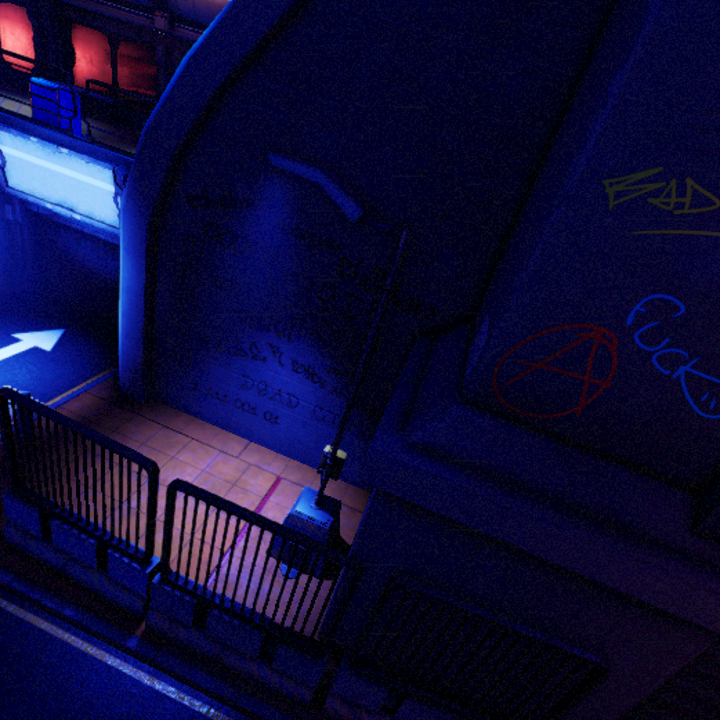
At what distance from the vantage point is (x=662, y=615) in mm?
4748

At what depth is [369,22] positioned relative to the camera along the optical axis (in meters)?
6.29

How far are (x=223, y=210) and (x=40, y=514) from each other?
18.3 ft

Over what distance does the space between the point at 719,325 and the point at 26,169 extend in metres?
13.4

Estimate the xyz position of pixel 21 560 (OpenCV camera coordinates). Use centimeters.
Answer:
(-504, 299, 631)

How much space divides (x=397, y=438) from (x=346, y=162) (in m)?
4.61

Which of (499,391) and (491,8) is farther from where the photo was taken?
(491,8)

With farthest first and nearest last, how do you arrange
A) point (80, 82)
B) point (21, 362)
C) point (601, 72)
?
point (80, 82)
point (21, 362)
point (601, 72)

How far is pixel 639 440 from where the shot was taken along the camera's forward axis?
4.51m

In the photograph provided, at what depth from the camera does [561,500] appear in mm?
4558

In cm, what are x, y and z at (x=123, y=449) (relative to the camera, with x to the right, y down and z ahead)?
(-277, 106, 505)

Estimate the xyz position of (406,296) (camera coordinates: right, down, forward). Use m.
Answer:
(0.79, -1.07, 7.65)

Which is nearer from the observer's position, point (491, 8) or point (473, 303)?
point (491, 8)

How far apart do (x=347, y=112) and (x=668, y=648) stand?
8040 mm

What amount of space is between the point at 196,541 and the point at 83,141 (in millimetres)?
9116

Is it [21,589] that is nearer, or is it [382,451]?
[382,451]

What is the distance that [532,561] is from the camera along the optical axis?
4.92 metres

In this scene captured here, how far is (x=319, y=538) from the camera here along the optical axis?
7.23m

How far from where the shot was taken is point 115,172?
960cm

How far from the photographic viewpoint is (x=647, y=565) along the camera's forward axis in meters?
4.25

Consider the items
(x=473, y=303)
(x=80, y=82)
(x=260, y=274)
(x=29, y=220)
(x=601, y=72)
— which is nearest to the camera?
(x=601, y=72)

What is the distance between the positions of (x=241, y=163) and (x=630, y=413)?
267 inches

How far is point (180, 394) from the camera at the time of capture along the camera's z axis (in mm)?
9934
